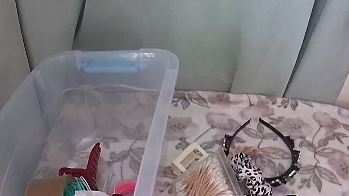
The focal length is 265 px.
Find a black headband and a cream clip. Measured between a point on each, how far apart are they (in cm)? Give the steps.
Black headband: at (293, 155), depth ≈ 42.4 cm
Cream clip: at (190, 160), depth ≈ 38.9 cm
Gap in the image plane ≈ 17.1 cm
Depth gap = 42.4 − 38.9 = 3.5 cm
Straight-line distance = √(gap in the image plane² + depth gap²) = √(17.1² + 3.5²) = 17.5 cm
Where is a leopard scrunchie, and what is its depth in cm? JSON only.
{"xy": [252, 183], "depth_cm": 33.5}
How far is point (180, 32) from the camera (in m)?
0.41
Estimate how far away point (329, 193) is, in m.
0.38
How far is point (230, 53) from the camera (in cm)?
45.7
